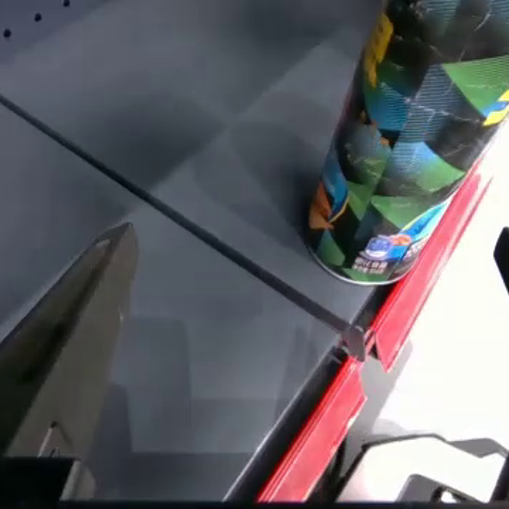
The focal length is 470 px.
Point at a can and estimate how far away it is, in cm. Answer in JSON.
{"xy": [453, 54], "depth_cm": 14.2}
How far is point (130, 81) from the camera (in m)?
0.32
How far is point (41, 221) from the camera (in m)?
0.25
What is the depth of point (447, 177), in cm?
18.2
